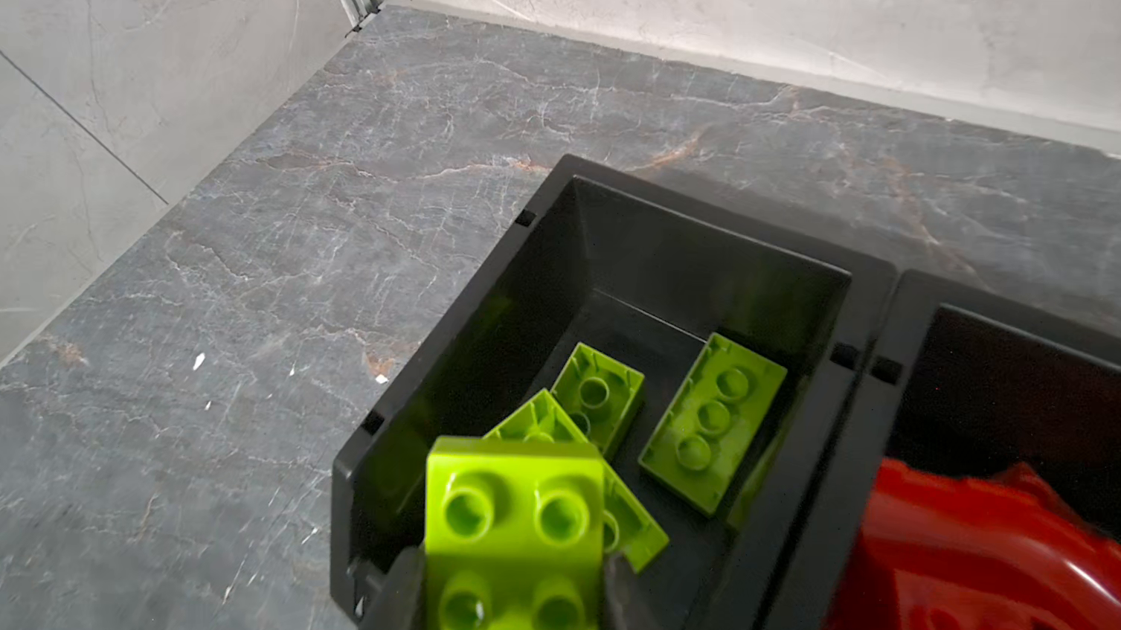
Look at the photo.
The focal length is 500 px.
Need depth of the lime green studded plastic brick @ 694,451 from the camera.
Approx. 20 centimeters

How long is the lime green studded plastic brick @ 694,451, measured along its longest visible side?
Approx. 6 centimeters

